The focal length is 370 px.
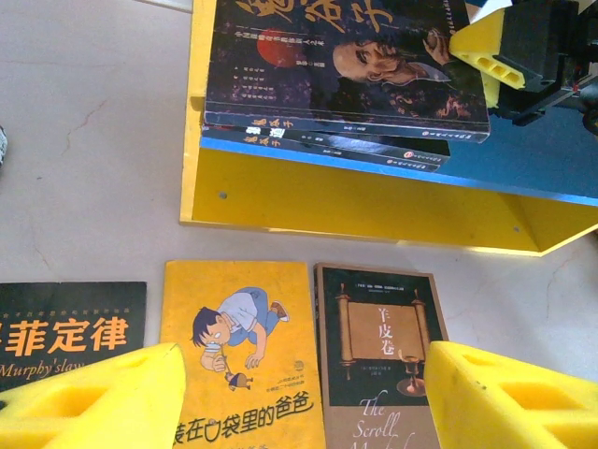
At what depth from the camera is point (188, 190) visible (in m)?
0.344

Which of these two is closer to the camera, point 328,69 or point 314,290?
point 328,69

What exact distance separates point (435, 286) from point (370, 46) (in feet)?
0.912

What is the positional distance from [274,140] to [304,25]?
0.099m

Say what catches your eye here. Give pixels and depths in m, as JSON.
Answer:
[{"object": "yellow book", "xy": [238, 350], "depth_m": 0.335}]

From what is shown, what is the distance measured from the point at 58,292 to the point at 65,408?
29.1cm

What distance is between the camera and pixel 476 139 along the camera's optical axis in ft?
0.957

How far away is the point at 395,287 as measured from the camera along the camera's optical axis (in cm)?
41.8

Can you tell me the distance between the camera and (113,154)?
0.411 metres

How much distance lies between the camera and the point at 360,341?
374mm

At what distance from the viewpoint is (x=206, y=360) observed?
12.74 inches

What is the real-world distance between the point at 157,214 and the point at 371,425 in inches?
11.70

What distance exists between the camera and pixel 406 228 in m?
0.475

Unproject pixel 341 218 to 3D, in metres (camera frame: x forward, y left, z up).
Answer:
(0.451, -0.051, 0.007)

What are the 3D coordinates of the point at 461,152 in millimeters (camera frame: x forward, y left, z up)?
(354, -156, 69)

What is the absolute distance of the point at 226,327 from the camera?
34.3 centimetres

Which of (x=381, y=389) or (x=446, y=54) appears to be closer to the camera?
(x=446, y=54)

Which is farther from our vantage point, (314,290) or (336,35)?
(314,290)
